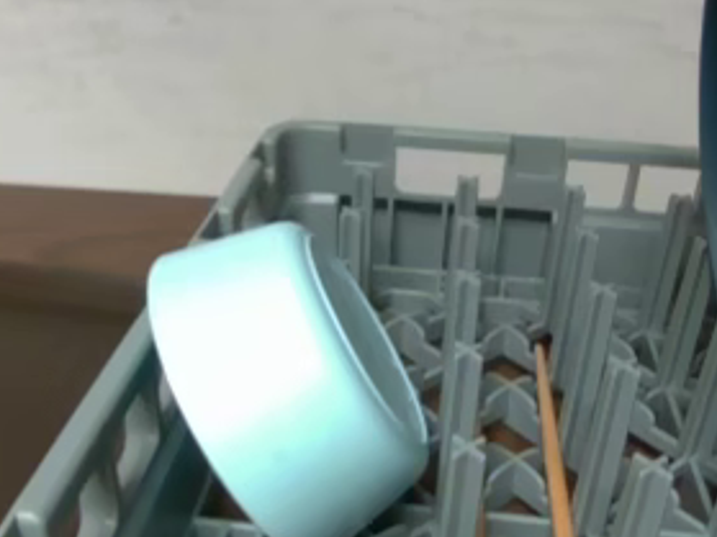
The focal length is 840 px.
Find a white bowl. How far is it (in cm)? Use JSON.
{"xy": [296, 396], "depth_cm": 23.8}
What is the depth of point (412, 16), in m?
0.554
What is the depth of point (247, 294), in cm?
25.0
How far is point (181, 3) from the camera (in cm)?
56.1
